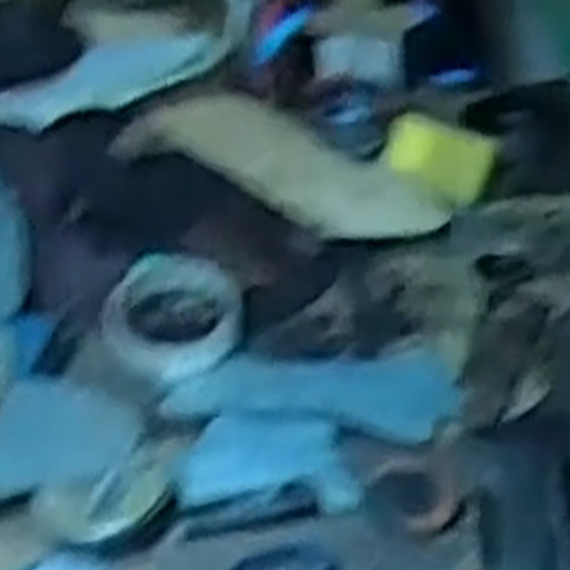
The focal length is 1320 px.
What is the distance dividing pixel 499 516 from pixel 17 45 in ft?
2.13

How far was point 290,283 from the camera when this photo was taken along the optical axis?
0.95 m

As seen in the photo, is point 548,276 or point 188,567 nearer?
point 188,567

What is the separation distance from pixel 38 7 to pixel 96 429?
0.54 meters

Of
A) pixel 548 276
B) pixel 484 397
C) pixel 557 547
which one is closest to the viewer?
pixel 557 547

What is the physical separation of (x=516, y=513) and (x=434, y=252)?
279 mm

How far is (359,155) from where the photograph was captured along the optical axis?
1.04 m

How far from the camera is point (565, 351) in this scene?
0.85m

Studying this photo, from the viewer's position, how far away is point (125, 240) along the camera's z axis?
0.97m

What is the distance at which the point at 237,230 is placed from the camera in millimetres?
967

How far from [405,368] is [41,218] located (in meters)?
0.30

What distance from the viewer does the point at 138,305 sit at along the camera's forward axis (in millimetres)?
913

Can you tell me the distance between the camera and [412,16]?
42.52 inches

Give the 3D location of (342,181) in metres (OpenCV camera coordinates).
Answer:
(0.043, -0.076, 0.979)

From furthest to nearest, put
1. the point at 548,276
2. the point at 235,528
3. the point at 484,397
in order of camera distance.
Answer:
the point at 548,276 → the point at 484,397 → the point at 235,528

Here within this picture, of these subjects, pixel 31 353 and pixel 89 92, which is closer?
pixel 31 353

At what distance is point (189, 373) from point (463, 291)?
0.20 metres

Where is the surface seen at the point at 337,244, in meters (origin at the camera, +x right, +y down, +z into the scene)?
(0.038, -0.029, 0.937)

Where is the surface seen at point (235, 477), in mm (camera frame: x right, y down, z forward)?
(-28, 110, 755)

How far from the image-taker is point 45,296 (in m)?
0.98

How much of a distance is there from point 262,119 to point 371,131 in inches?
3.59

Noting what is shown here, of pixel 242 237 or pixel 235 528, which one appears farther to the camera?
pixel 242 237

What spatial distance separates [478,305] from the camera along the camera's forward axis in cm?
89.9
